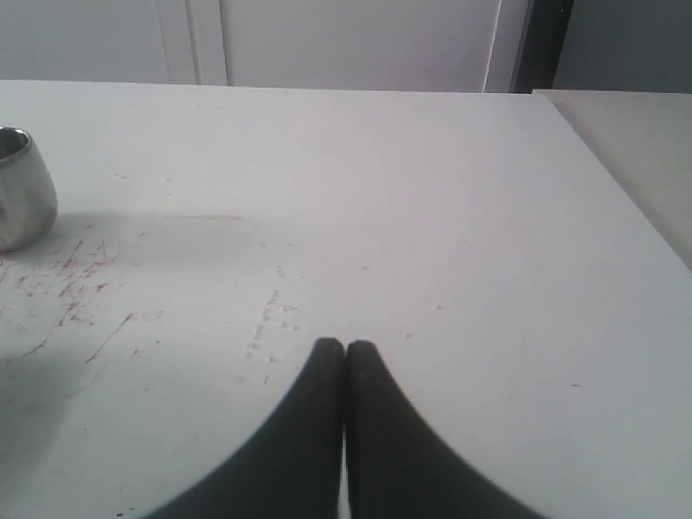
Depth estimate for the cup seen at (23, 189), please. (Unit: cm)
38.4 cm
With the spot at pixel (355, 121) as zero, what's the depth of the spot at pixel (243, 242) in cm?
-20.3 cm
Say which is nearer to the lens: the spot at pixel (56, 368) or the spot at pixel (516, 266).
The spot at pixel (56, 368)
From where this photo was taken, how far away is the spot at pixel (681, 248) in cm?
42.8 cm
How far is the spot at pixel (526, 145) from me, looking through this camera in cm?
57.9 cm
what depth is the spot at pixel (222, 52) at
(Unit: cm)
110.0 cm
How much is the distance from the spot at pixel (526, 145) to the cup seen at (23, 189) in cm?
47.3 cm
